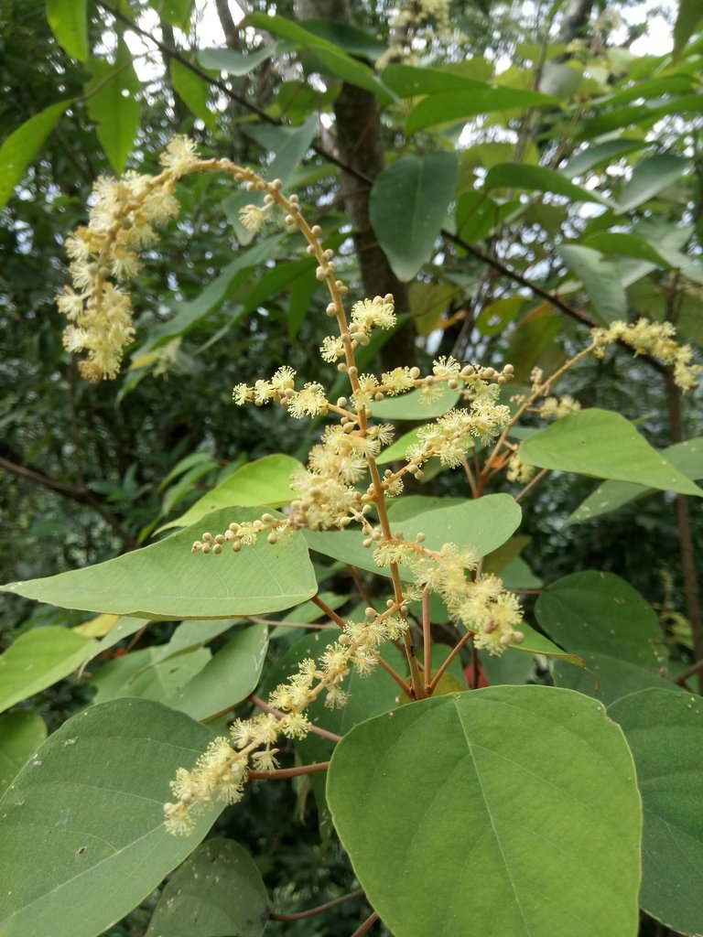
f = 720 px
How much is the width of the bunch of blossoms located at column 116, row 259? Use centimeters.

The bunch of blossoms located at column 116, row 259: about 2.7 centimeters.

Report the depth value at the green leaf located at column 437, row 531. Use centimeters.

Its depth is about 25.2 centimeters.

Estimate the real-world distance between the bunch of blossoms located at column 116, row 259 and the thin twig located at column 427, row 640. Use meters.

Looks like 0.163 meters.

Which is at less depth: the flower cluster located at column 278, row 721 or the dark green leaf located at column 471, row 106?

The flower cluster is the nearer one.

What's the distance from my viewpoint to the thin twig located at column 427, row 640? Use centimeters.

The thin twig located at column 427, row 640 sits about 22.0 centimeters away.

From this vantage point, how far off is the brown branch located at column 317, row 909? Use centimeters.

Roughly 25.0 centimeters from the viewpoint.

